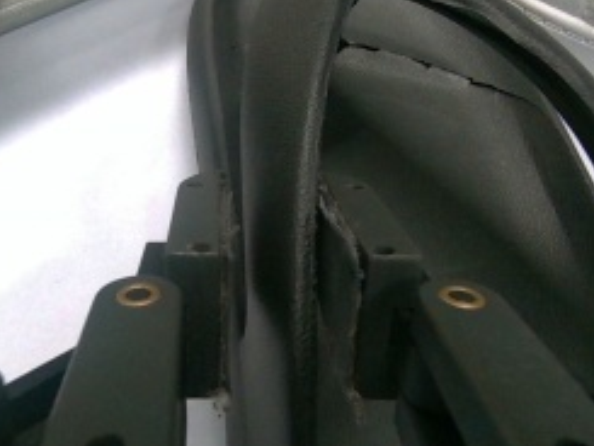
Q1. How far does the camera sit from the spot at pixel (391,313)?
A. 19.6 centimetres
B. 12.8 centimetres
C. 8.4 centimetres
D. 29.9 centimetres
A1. C.

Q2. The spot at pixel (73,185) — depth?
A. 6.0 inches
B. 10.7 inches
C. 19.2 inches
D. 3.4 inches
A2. A.

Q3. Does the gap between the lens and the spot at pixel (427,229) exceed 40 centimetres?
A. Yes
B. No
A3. B.

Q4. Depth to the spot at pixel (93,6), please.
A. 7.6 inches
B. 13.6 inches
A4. A.

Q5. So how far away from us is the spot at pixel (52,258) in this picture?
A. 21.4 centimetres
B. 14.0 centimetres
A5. B.

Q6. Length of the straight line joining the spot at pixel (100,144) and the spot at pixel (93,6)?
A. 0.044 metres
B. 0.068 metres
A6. B.

